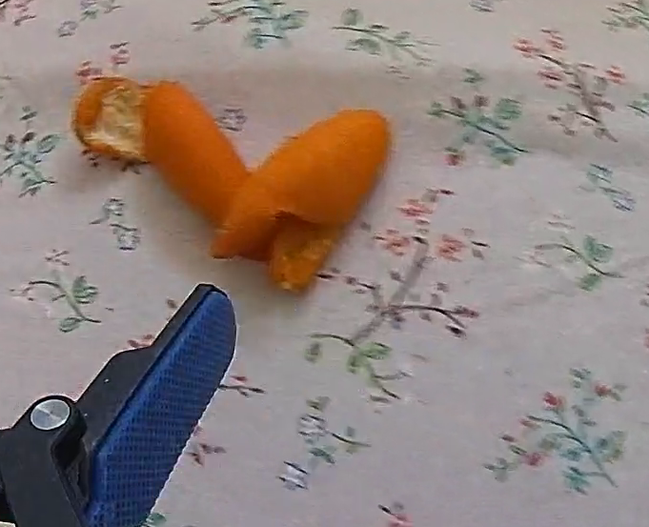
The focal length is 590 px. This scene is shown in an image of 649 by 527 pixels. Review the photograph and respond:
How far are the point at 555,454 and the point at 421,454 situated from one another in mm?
47

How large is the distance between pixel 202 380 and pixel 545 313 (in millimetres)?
147

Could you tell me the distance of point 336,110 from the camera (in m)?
0.23

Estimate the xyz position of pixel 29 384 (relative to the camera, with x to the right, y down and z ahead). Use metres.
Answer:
(-0.116, 0.052, 0.205)

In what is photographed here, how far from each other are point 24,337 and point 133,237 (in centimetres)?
6.2

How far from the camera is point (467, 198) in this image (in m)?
0.23

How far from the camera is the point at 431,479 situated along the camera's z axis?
0.19 m

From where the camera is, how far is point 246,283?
0.22 m

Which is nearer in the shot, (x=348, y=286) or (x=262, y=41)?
(x=348, y=286)

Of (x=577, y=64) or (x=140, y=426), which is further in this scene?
(x=577, y=64)

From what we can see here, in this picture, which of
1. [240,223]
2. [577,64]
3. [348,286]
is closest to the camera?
[240,223]

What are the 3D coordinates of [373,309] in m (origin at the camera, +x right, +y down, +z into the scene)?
(0.017, 0.017, 0.213)

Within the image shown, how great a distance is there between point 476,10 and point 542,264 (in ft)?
0.40

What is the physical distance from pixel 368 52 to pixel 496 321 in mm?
122

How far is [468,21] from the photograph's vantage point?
24.5 cm

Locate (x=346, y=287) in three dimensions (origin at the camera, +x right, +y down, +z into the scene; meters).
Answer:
(0.008, 0.009, 0.216)

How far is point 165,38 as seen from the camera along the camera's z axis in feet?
0.80

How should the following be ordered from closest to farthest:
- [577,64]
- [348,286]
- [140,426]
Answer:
[140,426] → [348,286] → [577,64]

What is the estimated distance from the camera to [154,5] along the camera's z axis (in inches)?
9.80

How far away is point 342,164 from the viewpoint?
205mm

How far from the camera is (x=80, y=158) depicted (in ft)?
0.77

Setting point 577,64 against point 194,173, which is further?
point 577,64
